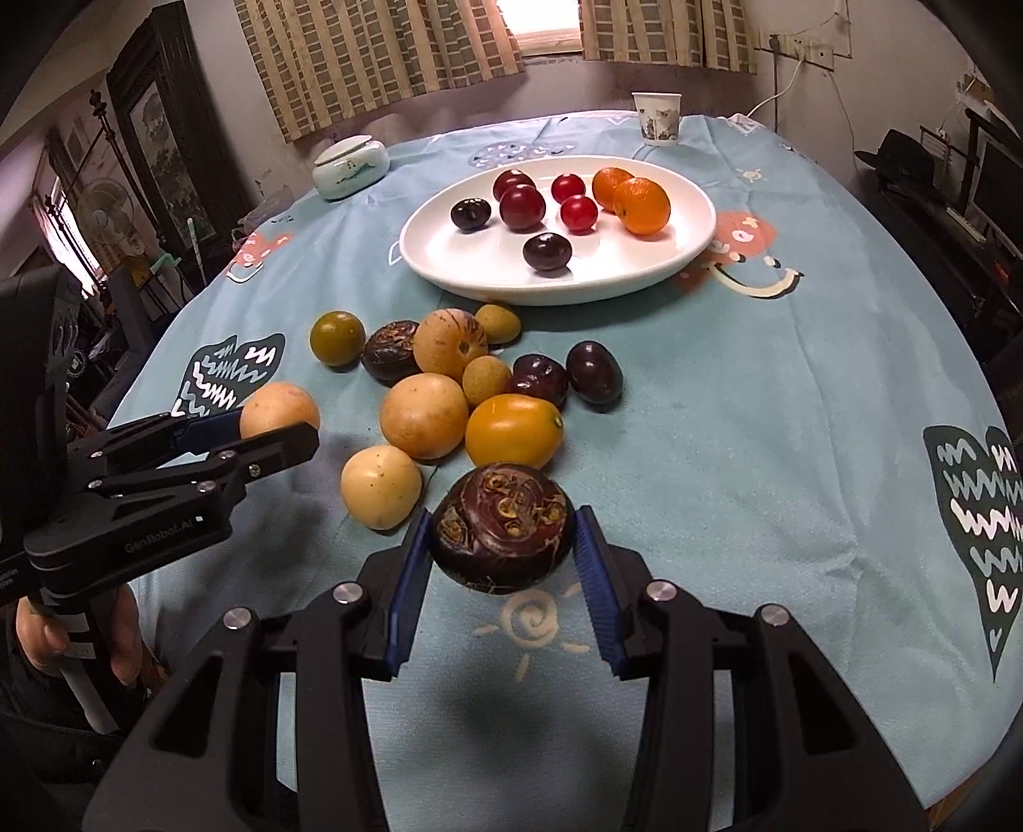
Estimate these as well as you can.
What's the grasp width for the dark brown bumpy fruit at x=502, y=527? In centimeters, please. 3.8 cm
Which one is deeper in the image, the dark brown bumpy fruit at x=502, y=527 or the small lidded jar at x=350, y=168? the small lidded jar
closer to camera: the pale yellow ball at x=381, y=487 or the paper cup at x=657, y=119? the pale yellow ball
